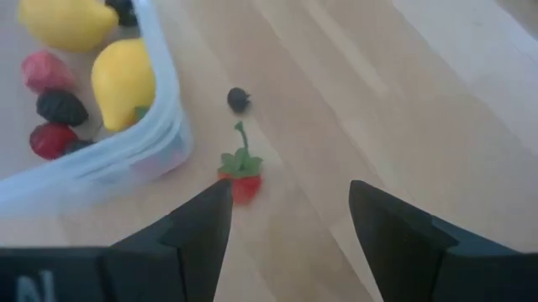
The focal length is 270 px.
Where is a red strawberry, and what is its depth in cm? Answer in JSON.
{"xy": [53, 135], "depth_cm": 17.0}
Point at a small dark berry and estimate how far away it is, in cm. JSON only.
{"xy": [128, 20], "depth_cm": 20.7}
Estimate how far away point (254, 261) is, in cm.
16.0
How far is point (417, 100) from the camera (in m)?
0.191
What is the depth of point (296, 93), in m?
0.197
